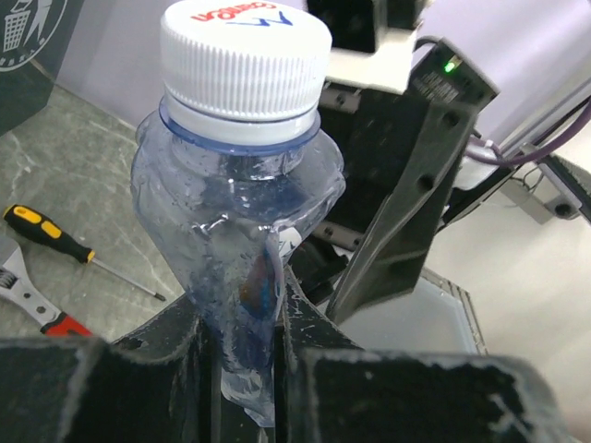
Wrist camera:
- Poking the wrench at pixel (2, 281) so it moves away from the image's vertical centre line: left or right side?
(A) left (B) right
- B
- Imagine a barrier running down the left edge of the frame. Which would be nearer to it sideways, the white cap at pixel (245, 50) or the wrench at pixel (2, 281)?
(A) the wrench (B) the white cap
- A
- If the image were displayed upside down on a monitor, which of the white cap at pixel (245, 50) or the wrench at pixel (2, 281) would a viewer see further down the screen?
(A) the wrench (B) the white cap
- B
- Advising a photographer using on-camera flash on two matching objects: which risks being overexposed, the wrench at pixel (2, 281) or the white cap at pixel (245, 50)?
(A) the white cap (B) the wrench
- A
